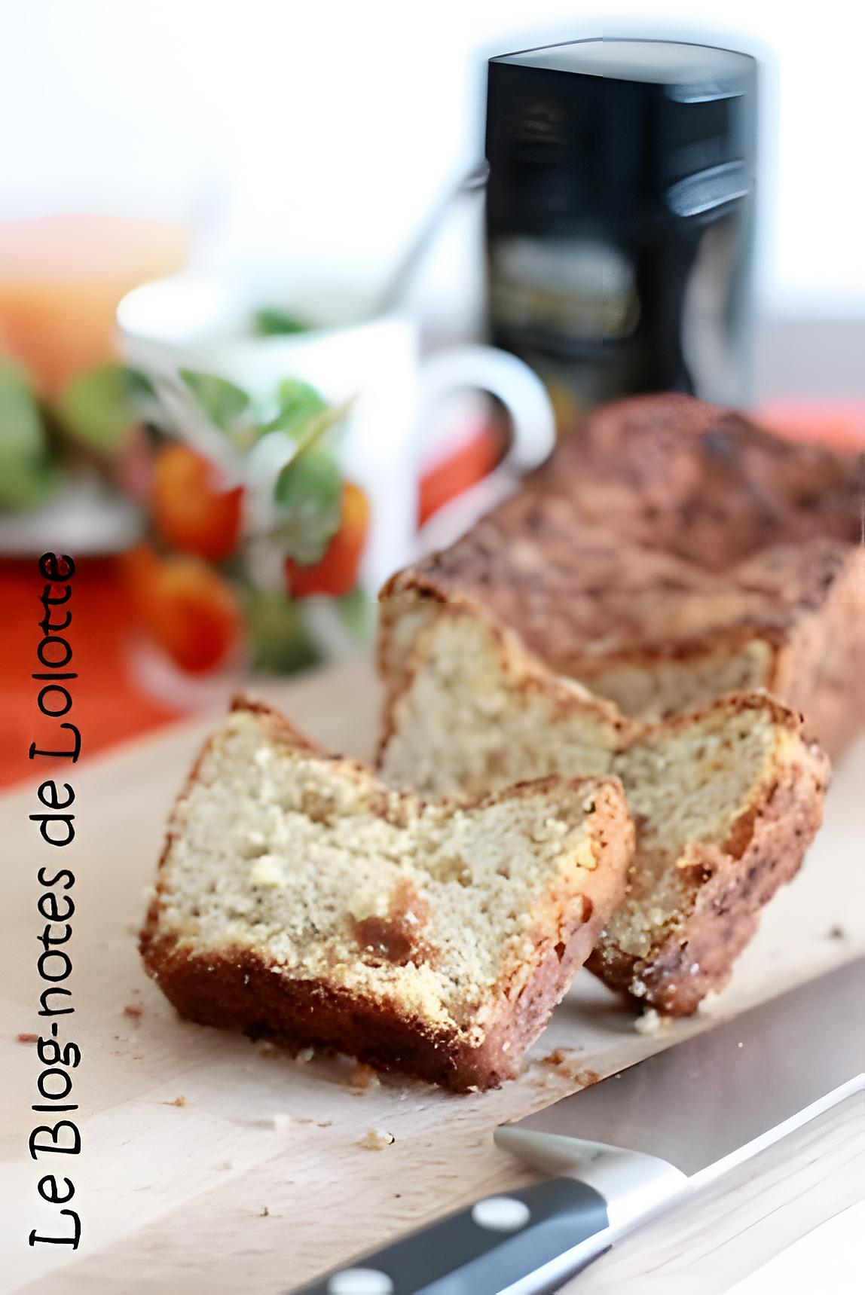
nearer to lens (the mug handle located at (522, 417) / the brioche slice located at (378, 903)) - the brioche slice
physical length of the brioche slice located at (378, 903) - 9.4 cm
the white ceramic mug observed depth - 65.0 cm
